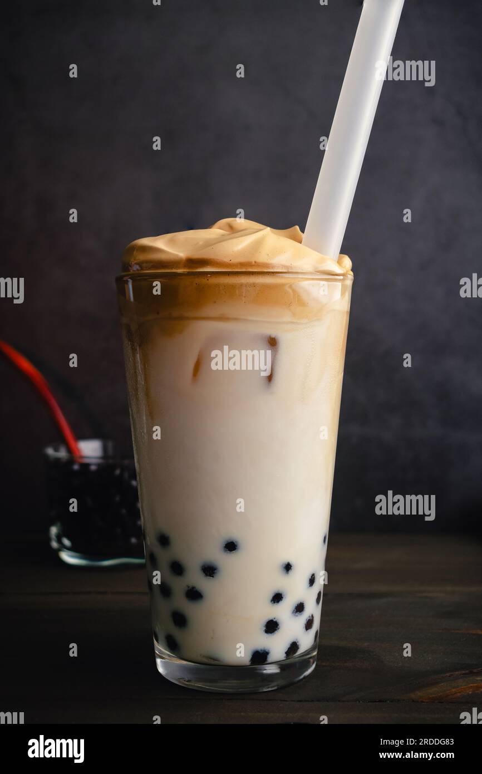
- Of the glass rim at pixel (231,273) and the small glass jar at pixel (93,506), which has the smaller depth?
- The glass rim
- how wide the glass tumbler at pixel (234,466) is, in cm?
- Approximately 7.1 cm
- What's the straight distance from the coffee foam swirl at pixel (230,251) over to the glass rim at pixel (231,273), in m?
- Approximately 0.008 m
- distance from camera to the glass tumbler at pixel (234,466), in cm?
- Approximately 40.7 cm
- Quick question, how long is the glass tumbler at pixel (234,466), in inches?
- Approximately 6.0 in
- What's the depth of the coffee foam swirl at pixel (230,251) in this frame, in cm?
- Approximately 40.1 cm
